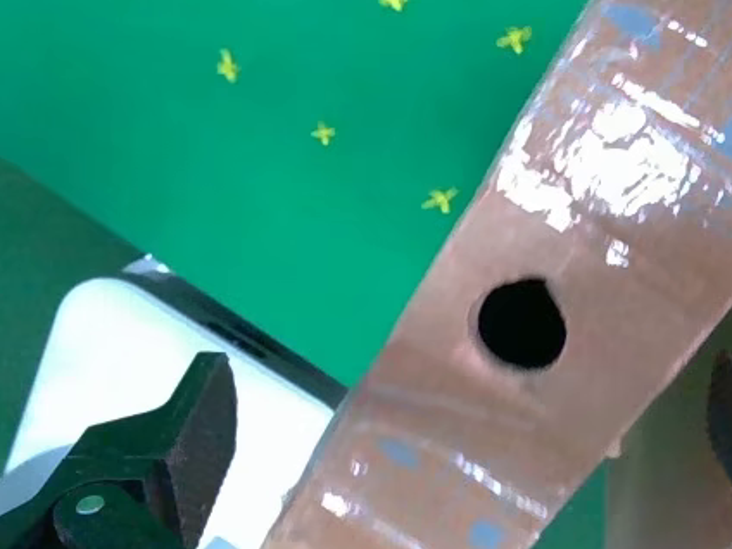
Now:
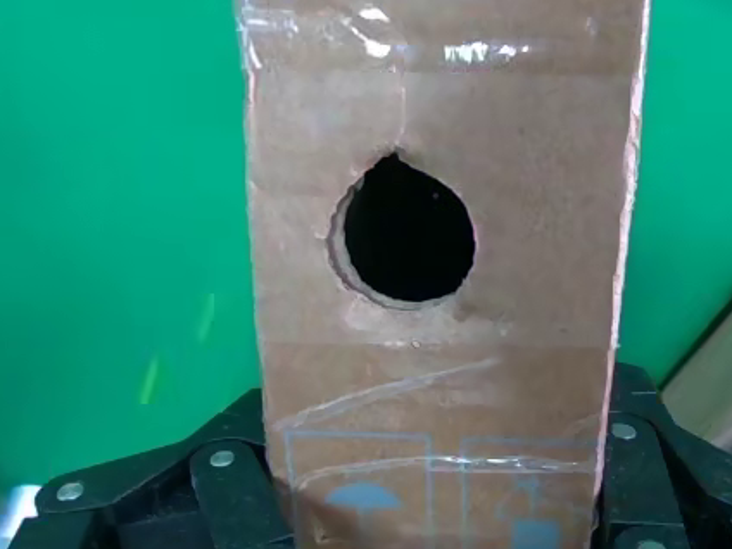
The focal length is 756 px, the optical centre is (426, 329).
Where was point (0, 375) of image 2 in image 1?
[69, 51]
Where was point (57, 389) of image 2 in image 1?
[144, 64]
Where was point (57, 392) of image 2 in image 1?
[145, 69]
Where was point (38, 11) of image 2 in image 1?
out of view
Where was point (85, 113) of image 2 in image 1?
out of view
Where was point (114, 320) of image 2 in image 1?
out of view
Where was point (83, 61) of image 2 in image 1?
out of view
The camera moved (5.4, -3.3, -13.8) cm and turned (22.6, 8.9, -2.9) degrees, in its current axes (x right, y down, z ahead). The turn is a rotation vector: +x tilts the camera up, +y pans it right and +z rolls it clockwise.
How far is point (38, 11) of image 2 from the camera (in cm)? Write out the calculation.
Match in image 1: out of view, so can't triangulate
Depth by eye ~ 50.1 cm
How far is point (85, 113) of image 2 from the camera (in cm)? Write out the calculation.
Match in image 1: out of view, so can't triangulate
Depth by eye ~ 50.0 cm
